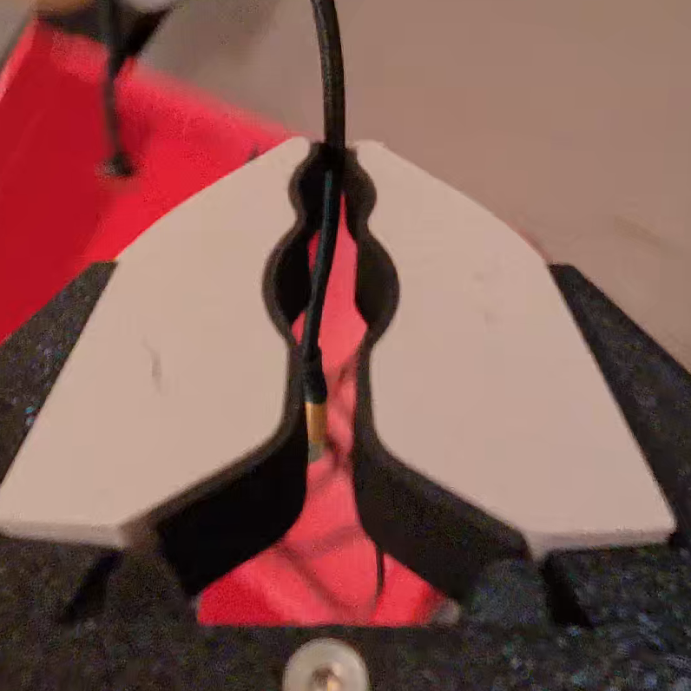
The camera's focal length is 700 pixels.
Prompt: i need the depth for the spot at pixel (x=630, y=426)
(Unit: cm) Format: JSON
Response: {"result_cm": 7.6}

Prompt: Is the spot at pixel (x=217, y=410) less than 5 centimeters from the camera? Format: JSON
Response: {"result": false}

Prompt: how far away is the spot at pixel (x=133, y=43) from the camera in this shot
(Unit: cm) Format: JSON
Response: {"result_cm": 44.5}

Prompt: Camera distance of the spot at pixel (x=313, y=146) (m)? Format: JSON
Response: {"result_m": 0.121}

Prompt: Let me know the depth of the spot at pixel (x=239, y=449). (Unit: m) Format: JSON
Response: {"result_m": 0.073}

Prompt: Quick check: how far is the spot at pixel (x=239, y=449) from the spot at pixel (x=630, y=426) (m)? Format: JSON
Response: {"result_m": 0.040}

